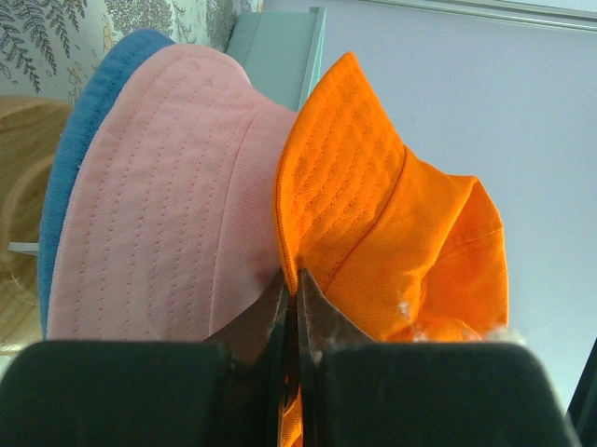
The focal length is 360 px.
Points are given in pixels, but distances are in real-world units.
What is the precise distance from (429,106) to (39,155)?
2.716ft

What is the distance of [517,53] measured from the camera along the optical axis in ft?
2.655

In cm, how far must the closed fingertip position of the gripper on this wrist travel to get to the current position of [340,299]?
3.3

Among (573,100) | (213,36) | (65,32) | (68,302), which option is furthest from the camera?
(573,100)

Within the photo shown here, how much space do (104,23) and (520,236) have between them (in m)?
0.944

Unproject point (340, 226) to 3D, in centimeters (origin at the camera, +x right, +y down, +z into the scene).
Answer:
(1.8, -0.1, 17.0)

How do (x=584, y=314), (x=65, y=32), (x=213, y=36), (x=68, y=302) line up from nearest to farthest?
(x=68, y=302)
(x=65, y=32)
(x=213, y=36)
(x=584, y=314)

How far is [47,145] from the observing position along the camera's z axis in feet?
0.652

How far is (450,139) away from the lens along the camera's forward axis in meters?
0.858

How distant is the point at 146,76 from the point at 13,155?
0.318 ft

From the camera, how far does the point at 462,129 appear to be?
2.795ft

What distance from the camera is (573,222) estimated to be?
2.862 ft

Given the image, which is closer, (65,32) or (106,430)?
(106,430)

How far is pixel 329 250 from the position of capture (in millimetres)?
169

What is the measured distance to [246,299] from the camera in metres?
0.138

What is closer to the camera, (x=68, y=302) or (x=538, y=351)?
(x=68, y=302)

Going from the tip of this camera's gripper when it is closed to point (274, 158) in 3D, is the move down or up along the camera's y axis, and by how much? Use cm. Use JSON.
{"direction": "up", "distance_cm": 4.8}

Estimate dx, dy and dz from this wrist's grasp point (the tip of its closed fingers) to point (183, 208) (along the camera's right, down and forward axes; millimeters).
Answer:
(-40, -26, -14)

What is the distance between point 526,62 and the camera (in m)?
0.811

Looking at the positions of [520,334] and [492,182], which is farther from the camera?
[520,334]

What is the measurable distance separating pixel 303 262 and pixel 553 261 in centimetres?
97.4

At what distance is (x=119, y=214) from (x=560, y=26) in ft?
3.327

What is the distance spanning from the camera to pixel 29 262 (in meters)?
0.202

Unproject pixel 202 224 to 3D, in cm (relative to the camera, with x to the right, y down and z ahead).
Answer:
(-3.7, -0.1, 13.6)

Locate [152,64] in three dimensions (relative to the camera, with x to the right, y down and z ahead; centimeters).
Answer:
(-5.8, -6.4, 14.0)

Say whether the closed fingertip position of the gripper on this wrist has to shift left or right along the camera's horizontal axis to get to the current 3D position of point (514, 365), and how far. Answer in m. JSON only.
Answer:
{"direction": "right", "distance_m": 0.024}

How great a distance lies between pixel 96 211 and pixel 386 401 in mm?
121
